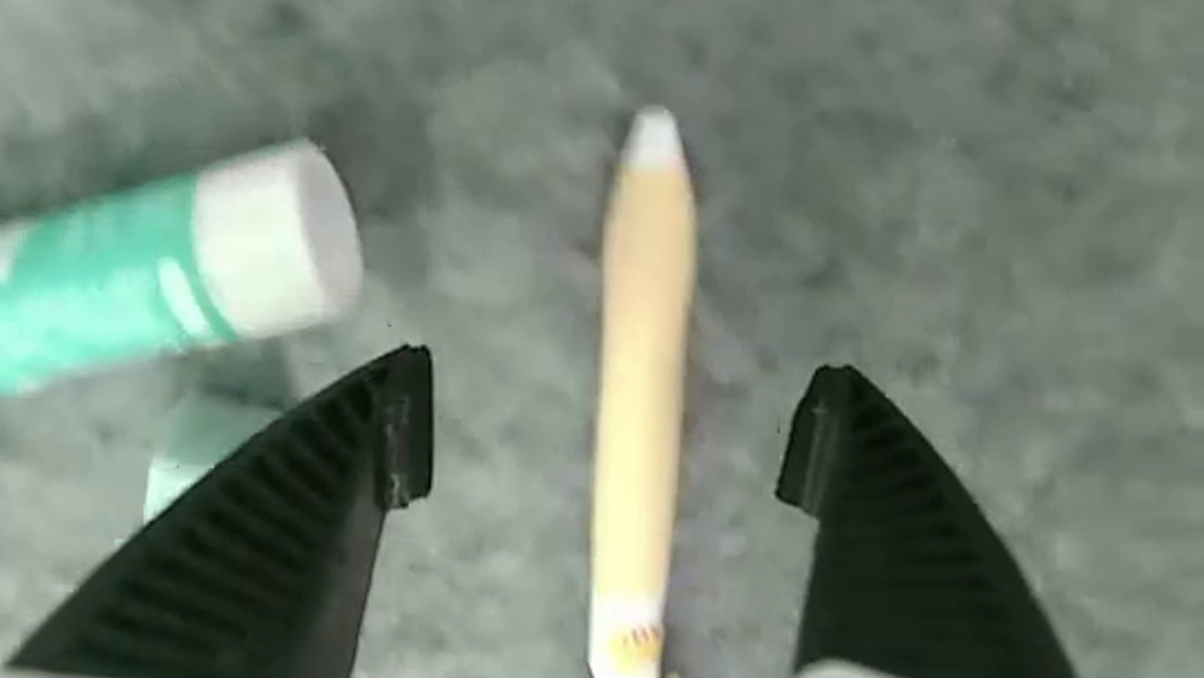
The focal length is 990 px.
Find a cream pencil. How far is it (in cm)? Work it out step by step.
Pixel: (646, 332)
Opposite edges: (595, 427), (681, 430)
Size in the image = √((681 − 595)² + (430 − 427)²) = 86 px
True size ≈ 1.2 cm
Distance = focal length × true size ÷ size in the image = 990 × 1.2 ÷ 86 = 13.8 cm
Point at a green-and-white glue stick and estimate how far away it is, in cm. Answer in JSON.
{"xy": [58, 290], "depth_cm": 12.3}
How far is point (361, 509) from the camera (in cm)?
10.6
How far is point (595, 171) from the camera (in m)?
0.13
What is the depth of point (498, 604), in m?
0.15
